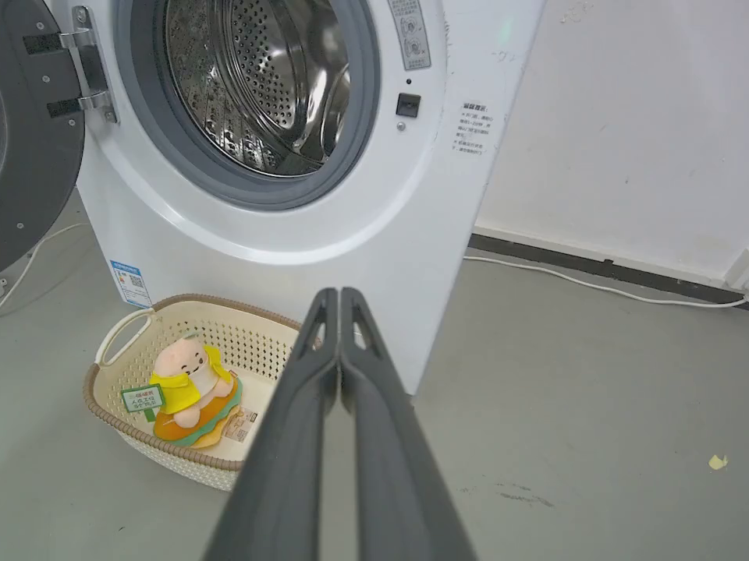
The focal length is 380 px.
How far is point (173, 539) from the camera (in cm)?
49.1
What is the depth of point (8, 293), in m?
0.844
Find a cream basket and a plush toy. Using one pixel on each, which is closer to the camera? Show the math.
Cream basket: pixel (253, 336), depth ≈ 63.5 cm
Plush toy: pixel (201, 388), depth ≈ 54.1 cm
Compare the depths: 54.1 < 63.5
Closer: plush toy
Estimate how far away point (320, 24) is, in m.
0.712
